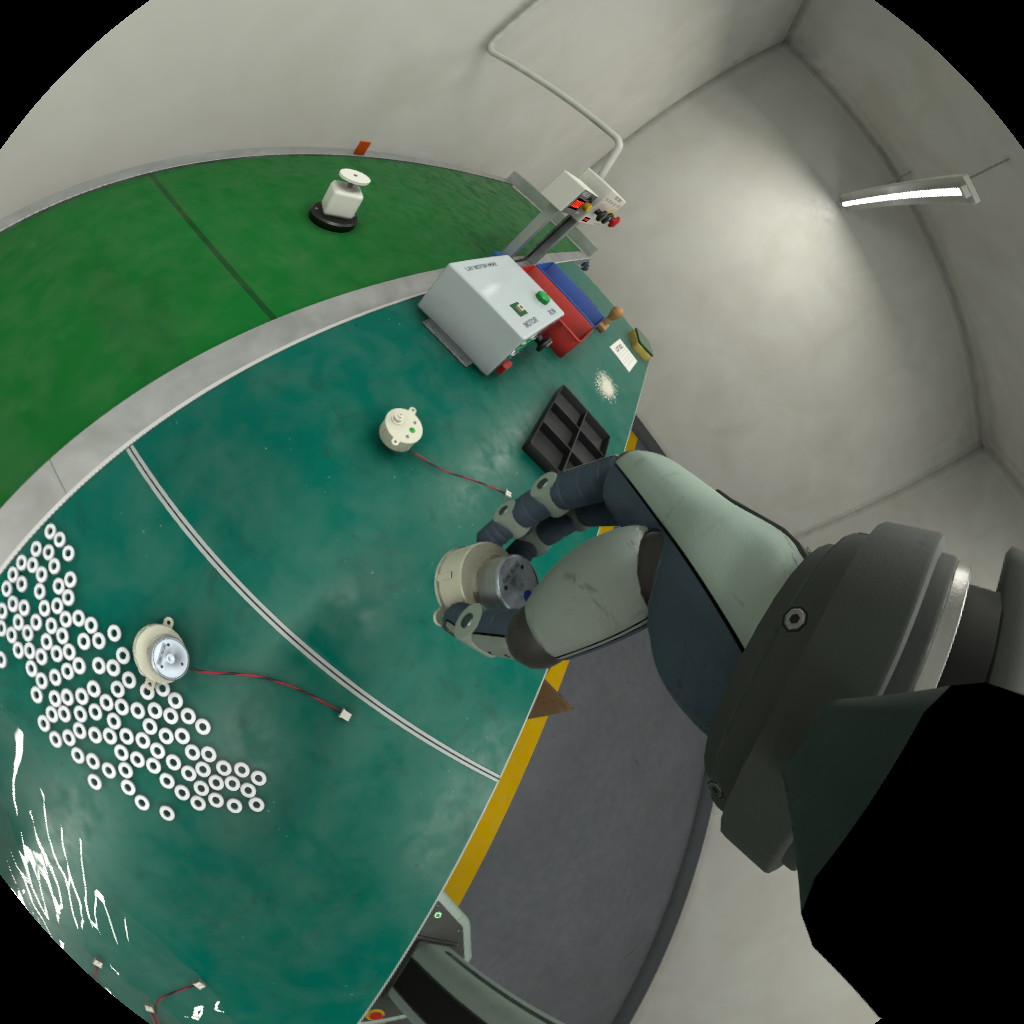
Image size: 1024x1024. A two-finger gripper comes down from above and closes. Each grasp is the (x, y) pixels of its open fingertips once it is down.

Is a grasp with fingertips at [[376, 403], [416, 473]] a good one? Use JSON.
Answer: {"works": true}

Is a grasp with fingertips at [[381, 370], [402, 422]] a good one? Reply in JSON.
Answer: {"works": false, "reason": "finger_hits_object"}

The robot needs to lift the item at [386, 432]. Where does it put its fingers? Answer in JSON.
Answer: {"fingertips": [[362, 417], [426, 455]]}

